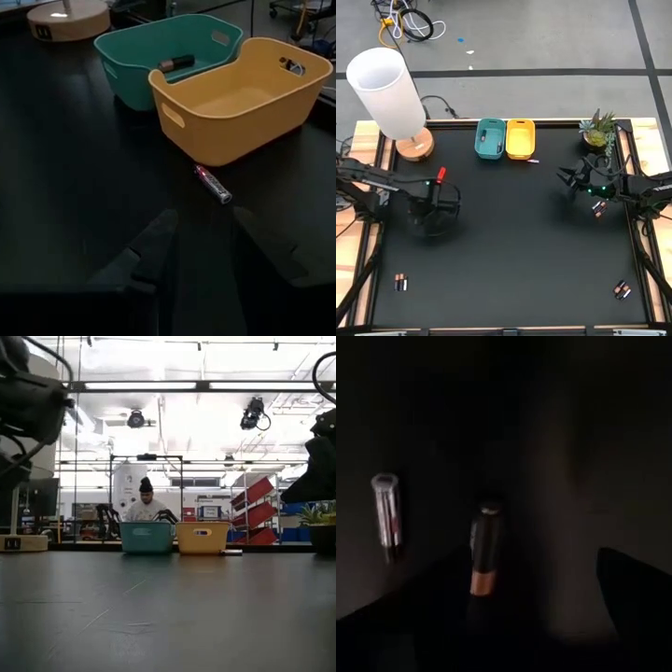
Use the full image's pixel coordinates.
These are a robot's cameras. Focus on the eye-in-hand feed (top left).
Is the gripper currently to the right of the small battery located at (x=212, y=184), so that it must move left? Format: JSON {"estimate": false}
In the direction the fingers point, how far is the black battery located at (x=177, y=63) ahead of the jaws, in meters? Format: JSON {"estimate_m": 0.331}
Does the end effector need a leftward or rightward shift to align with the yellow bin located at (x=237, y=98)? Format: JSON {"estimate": "right"}
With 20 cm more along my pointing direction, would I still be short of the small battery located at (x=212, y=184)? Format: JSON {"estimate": false}
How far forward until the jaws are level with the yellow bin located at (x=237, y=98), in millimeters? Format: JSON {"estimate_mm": 252}
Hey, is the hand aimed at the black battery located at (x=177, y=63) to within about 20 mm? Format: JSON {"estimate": false}
